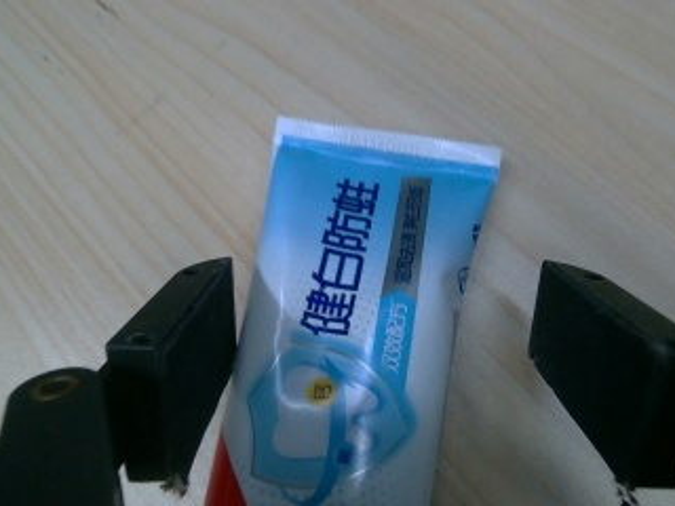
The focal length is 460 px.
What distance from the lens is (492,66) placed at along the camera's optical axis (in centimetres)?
14.1

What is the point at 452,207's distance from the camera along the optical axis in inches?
4.50

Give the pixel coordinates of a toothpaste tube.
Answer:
(357, 317)

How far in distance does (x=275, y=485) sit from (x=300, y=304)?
0.125ft

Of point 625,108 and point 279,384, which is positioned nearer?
point 279,384

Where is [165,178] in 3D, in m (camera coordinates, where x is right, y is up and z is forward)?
(-0.051, 0.022, 0.137)

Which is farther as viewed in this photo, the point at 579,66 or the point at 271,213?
the point at 579,66

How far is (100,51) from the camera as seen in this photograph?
0.504 feet

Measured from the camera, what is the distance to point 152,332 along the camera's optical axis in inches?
2.71

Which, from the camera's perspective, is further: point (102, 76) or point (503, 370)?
point (102, 76)

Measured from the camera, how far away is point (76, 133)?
144 mm

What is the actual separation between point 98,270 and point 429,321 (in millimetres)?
92

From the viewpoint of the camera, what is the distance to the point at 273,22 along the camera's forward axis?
0.152m

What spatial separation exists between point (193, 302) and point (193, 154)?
0.074 metres

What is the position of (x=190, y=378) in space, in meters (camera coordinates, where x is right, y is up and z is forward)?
(-0.024, -0.021, 0.075)

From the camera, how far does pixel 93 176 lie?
0.139m

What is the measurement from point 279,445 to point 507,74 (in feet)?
0.402

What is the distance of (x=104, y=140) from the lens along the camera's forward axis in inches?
5.60
